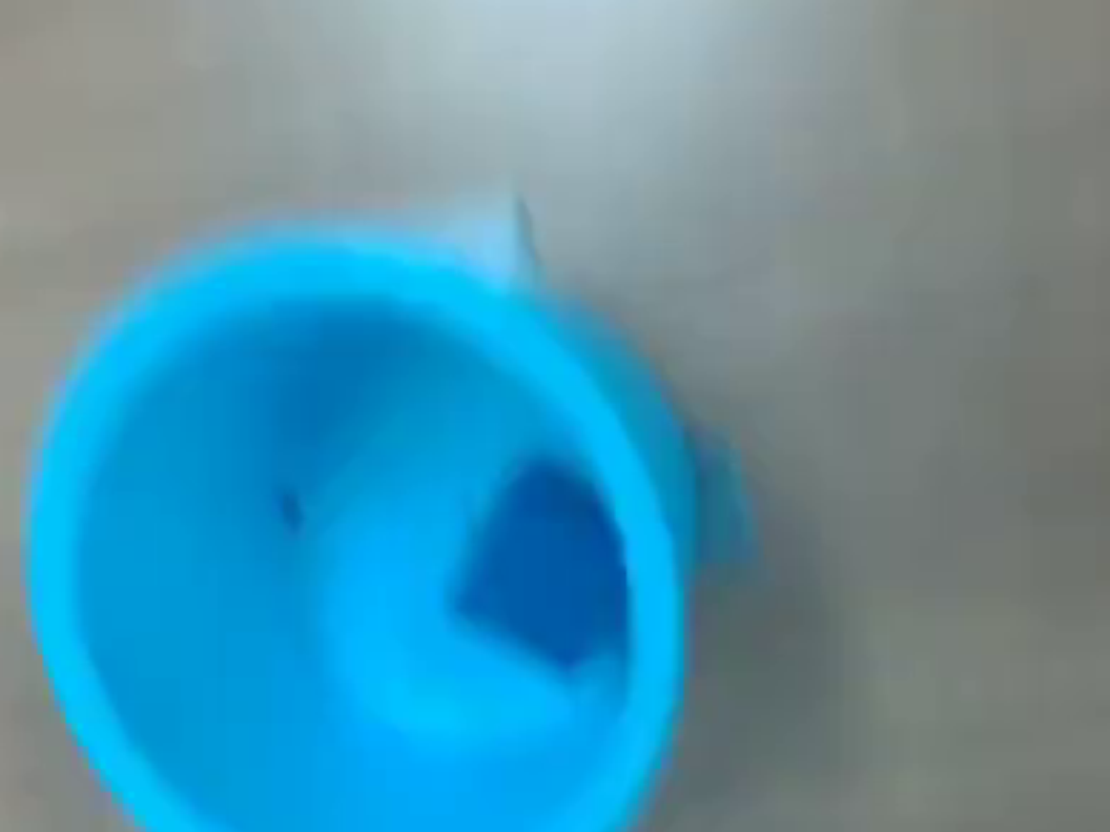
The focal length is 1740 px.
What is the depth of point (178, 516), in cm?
29.3
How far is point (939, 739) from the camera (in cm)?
31.5
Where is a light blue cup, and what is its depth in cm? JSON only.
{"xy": [364, 530], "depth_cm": 32.5}
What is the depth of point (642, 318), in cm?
30.6
